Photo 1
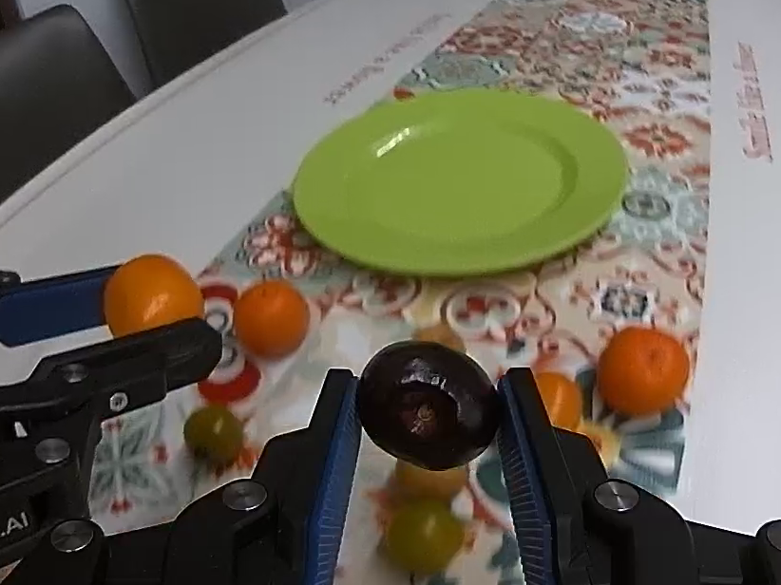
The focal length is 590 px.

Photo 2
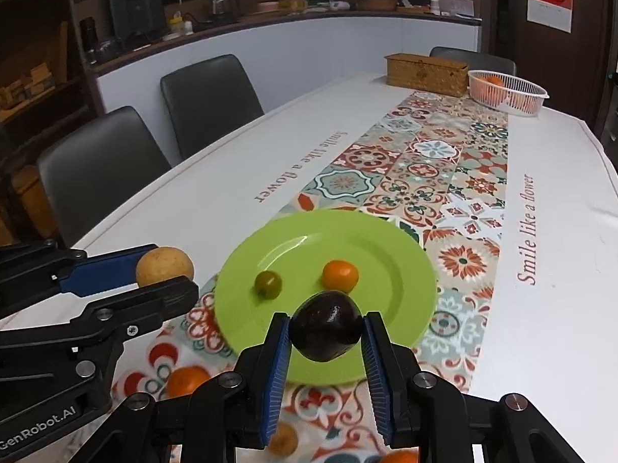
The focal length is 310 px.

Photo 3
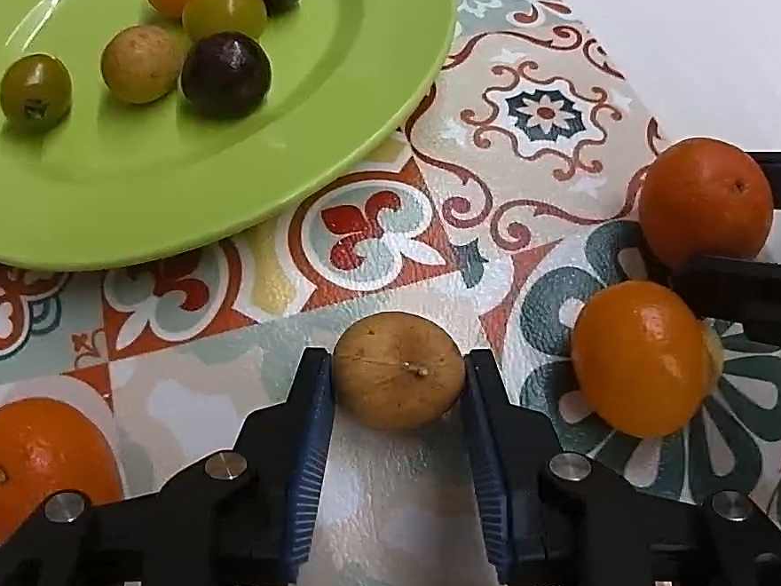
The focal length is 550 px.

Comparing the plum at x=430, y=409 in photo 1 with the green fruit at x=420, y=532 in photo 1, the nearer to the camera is the plum.
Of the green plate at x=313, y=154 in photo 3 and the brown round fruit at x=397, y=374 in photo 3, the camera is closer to the brown round fruit.
